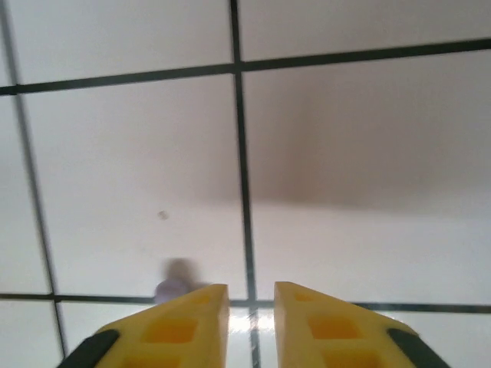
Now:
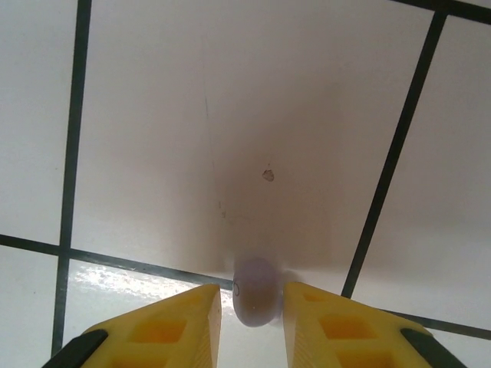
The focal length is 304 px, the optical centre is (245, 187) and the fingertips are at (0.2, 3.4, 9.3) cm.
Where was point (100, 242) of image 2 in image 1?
[77, 287]
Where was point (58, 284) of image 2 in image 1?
[58, 323]
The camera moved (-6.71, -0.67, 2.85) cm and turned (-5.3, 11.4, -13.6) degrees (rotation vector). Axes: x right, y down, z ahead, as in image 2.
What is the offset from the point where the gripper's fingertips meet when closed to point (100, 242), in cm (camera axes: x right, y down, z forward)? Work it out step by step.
In image 1: (77, 287)
Lens distortion: small
Without the rotation = (77, 287) rotated by (5.3, -11.4, 13.6) degrees = (-27, 215)
Parallax in x = -27 − 100 = -127 px
Pixels from centre = -27 − 245 = -272 px
Depth = (focal length × move right − pixels from centre × move ahead) ÷ parallax = (304 × (-6.71) − (-272) × 2.85) ÷ (-127) = (-2039.84 − (-775.2)) ÷ (-127) = -1264.64 ÷ (-127) = 10.0 cm
Right of the camera = (x − centre x) × depth ÷ focal length = (100 − 245) × 10.0 ÷ 304 = -4.8 cm
Down from the camera = (y − centre y) × depth ÷ focal length = (242 − 187) × 10.0 ÷ 304 = 1.8 cm
From the fingertips = (right, down, depth) − fingertips = (-4.8, 1.8, 10.0) − (0.2, 3.4, 9.3) = (-5.0, -1.6, 0.7) cm
Between the fingers? maybe
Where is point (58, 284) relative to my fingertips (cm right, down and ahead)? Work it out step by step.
In image 1: (58, 323)
Lens distortion: small
Without the rotation = (58, 323) rotated by (5.3, -11.4, 13.6) degrees = (-59, 250)
Parallax in x = -59 − 58 = -117 px
Pixels from centre = -59 − 245 = -304 px
Depth = (focal length × move right − pixels from centre × move ahead) ÷ parallax = (304 × (-6.71) − (-304) × 2.85) ÷ (-117) = (-2039.84 − (-866.4)) ÷ (-117) = -1173.44 ÷ (-117) = 10.0 cm
Right of the camera = (x − centre x) × depth ÷ focal length = (58 − 245) × 10.0 ÷ 304 = -6.2 cm
Down from the camera = (y − centre y) × depth ÷ focal length = (284 − 187) × 10.0 ÷ 304 = 3.2 cm
From the fingertips = (right, down, depth) − fingertips = (-6.2, 3.2, 10.0) − (0.2, 3.4, 9.3) = (-6.4, -0.2, 0.7) cm
Between the fingers? no
